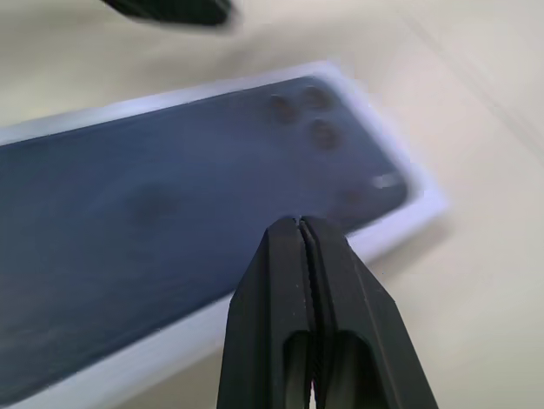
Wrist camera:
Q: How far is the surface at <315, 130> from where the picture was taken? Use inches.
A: ~5.4 in
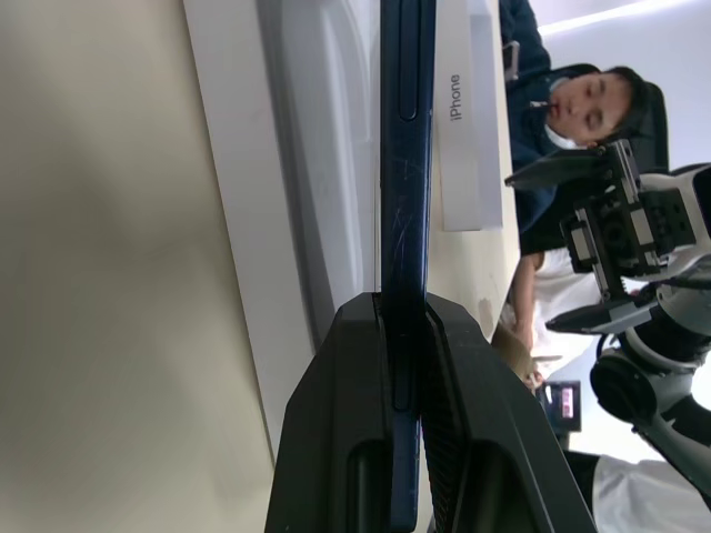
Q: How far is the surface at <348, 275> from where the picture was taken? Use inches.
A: ~5.8 in
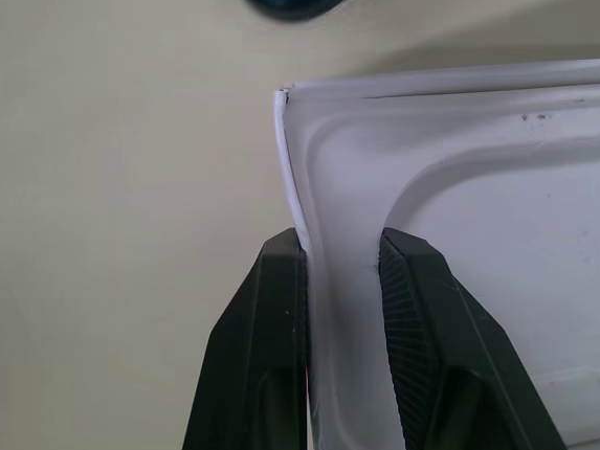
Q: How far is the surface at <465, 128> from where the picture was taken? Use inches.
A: ~4.2 in
